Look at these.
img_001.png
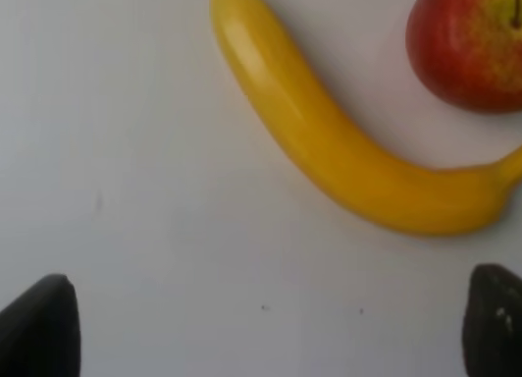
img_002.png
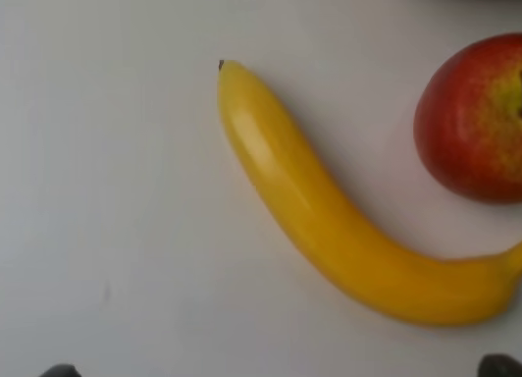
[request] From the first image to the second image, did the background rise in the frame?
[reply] no
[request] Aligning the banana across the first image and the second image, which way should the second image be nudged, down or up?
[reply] up
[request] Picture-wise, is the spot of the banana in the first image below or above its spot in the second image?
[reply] above
